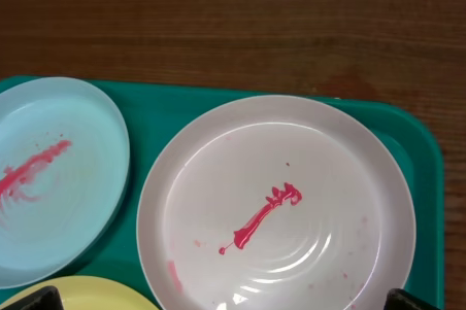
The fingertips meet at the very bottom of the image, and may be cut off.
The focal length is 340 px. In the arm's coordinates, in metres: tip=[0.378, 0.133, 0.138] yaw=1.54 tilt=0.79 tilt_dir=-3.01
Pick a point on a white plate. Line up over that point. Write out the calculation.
White plate: at (277, 300)
Where the gripper would land: (254, 306)
Offset right in the picture ≈ 0.015 m
Offset up in the picture ≈ 0.003 m
Picture right, in the arm's axes = (cos(yaw), sin(yaw)) = (cos(1.54), sin(1.54)) = (0.031, 1.000)
Picture up, in the arm's axes = (-sin(yaw), cos(yaw)) = (-1.000, 0.031)
Move = offset right × picture right + offset up × picture up = 0.015 × (0.031, 1.000) + 0.003 × (-1.000, 0.031) = (-0.003, 0.015) m
Goal = tip + move = (0.378, 0.133) + (-0.003, 0.015) = (0.375, 0.148) m
Length of the move = √((-0.003)² + 0.015²) = 0.015 m
Already lined up (within 0.02 m)? 0.015 < 0.02, so yes
